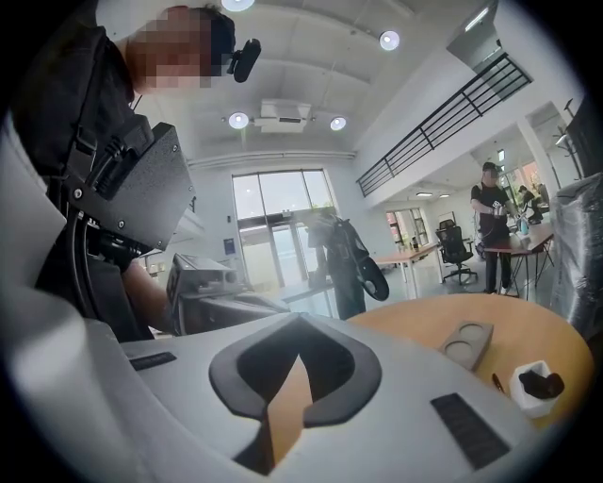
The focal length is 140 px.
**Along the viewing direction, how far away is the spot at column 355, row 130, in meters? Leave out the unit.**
6.217

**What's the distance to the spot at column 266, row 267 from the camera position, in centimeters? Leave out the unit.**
573.4

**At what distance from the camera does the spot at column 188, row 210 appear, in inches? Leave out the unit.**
146.0

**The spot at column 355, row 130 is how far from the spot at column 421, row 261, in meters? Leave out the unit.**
7.797

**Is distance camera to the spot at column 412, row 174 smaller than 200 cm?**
no

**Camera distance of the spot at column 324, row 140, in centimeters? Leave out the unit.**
692.6

